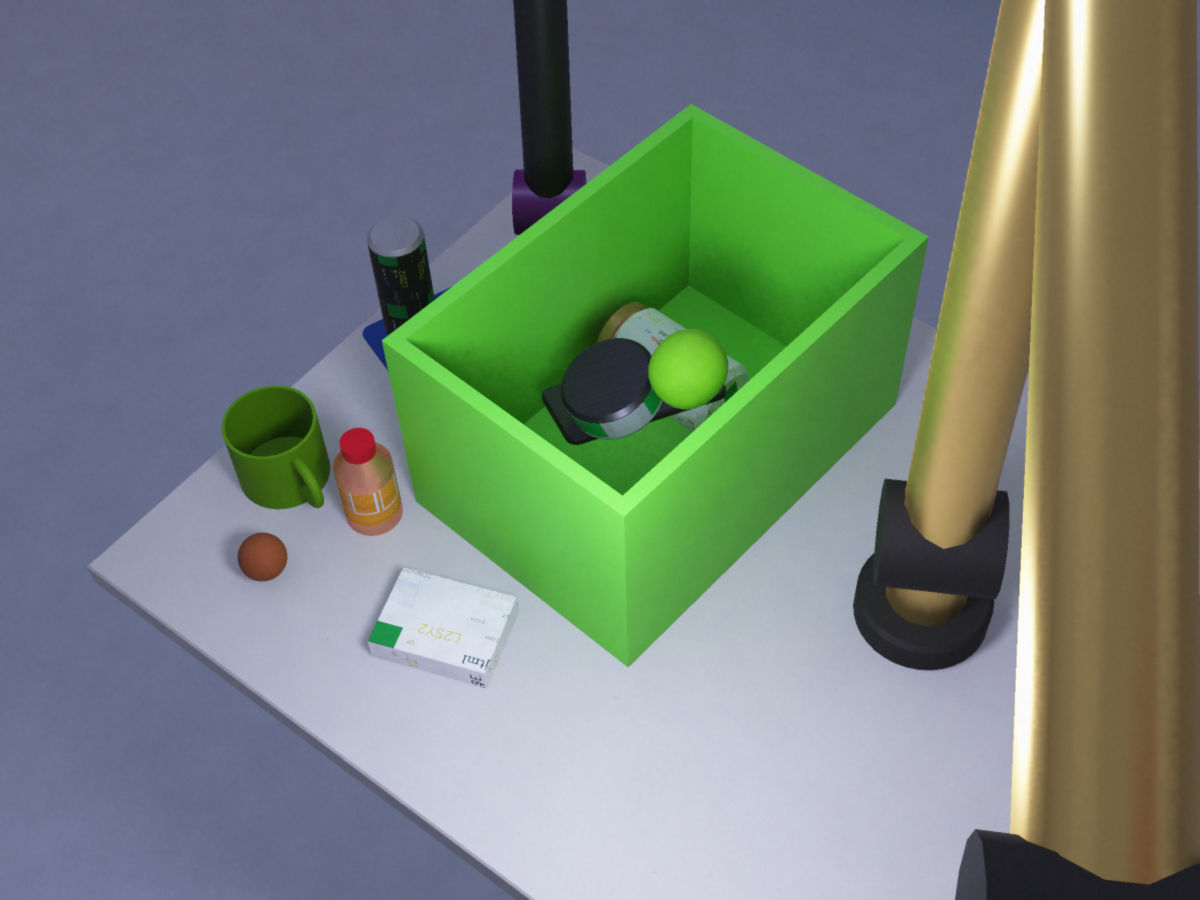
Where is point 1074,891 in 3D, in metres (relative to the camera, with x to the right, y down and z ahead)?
(0.160, 0.149, 0.521)

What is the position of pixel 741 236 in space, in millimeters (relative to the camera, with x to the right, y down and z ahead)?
(133, -200, 1443)

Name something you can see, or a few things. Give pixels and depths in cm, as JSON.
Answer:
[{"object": "mug", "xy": [275, 433], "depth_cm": 144.3}, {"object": "box", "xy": [444, 627], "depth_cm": 129.1}]

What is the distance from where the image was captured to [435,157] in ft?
8.80

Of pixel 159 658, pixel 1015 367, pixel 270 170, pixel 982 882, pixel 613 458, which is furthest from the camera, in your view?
pixel 270 170

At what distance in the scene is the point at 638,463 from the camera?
1.42m

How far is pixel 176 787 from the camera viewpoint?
1.97 meters

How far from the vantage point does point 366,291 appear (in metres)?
2.49

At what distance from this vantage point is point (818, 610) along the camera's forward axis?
1321 millimetres

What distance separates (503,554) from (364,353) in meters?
0.30

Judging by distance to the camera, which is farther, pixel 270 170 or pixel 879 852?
pixel 270 170

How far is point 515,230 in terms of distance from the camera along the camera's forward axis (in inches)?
57.57

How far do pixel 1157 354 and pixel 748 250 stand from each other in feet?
2.83

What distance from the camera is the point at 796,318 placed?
1.46m

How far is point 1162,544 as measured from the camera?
0.57 metres

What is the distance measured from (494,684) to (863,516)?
0.36m

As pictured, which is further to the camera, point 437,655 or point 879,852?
point 437,655

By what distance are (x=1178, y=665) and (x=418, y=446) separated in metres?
0.84
